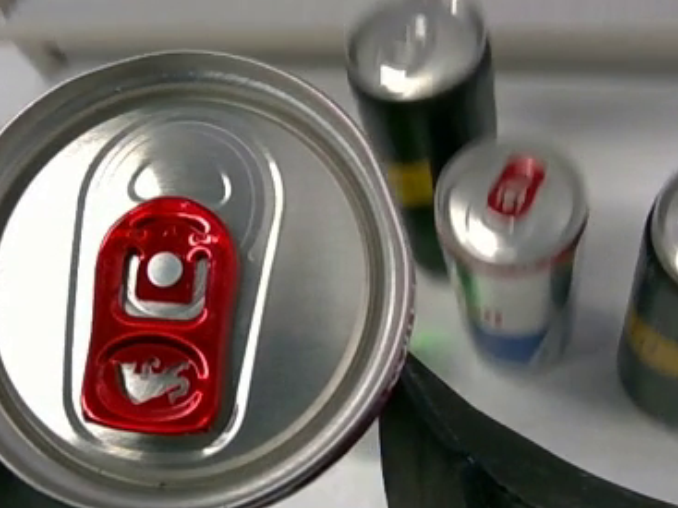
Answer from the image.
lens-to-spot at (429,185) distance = 31.8 cm.
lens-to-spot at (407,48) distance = 28.2 cm.
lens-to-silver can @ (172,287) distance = 8.0 cm.
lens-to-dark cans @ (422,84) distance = 27.4 cm.
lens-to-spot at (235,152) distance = 8.5 cm.
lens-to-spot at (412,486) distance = 10.9 cm.
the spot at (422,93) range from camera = 27.3 cm.
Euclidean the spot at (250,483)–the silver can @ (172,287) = 2.3 cm.
